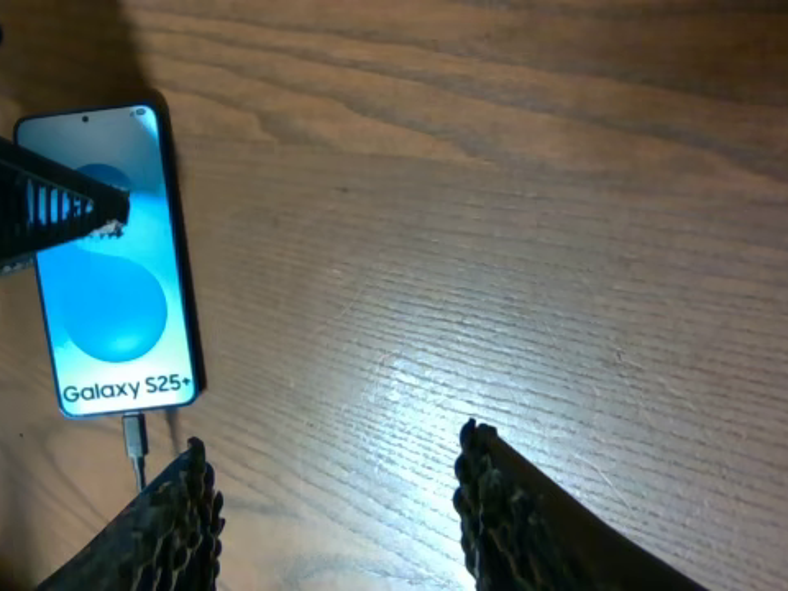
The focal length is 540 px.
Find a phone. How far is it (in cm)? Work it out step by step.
Position in the image: (114, 279)
Edges: (89, 111), (135, 411)
Apparent size = sqrt((135 - 89)**2 + (411 - 111)**2) = 304 px
True size ~ 15.8 cm
Distance = focal length * true size / apparent size = 540 * 15.8 / 304 = 28.1 cm
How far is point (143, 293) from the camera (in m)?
0.276
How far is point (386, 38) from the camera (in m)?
0.210
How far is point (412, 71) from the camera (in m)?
0.207
